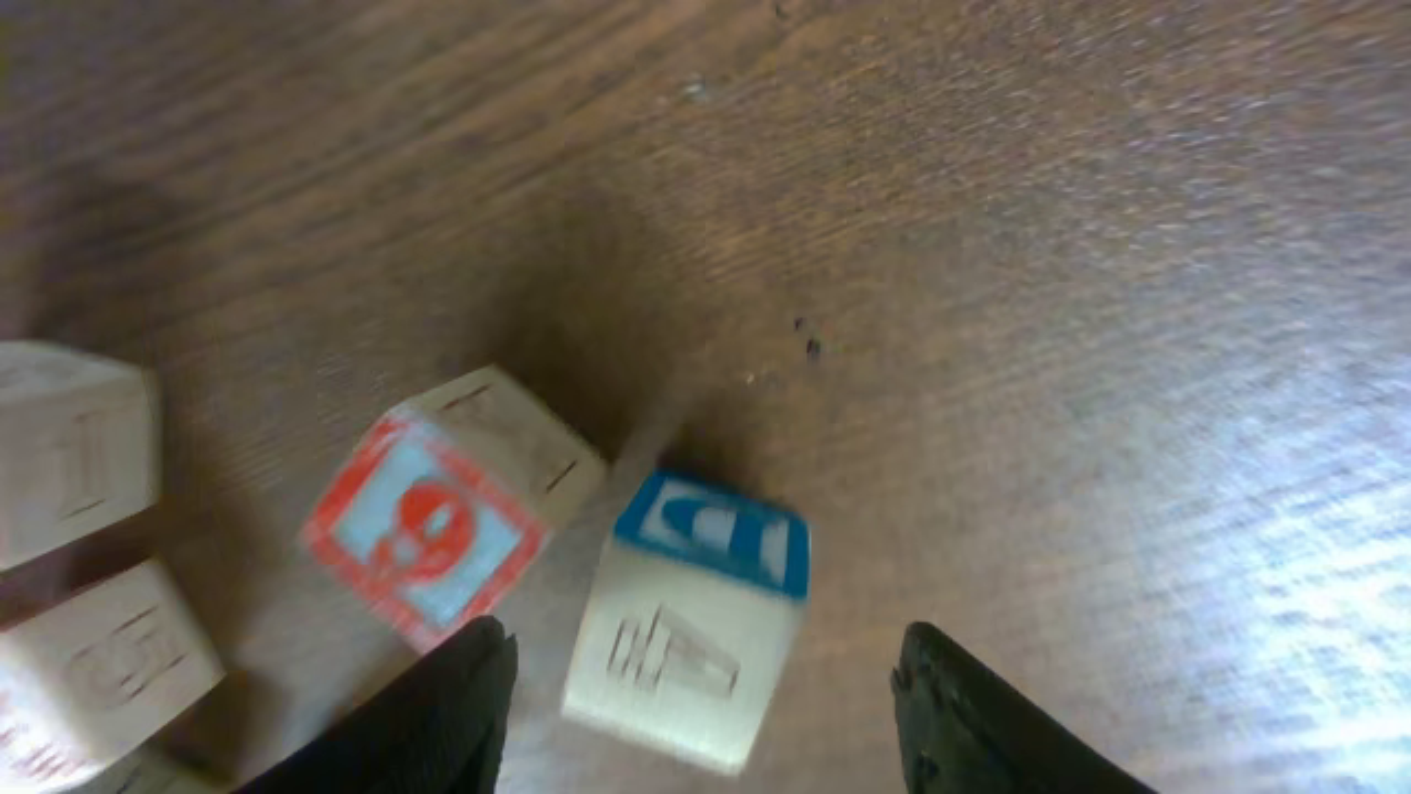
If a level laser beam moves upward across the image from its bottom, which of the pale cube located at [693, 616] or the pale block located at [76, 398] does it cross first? the pale cube
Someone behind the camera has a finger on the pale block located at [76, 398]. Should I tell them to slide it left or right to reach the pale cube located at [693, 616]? right
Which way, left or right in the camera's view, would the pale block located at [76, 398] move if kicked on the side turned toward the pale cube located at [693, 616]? left
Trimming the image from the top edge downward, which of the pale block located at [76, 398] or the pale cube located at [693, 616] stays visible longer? the pale cube
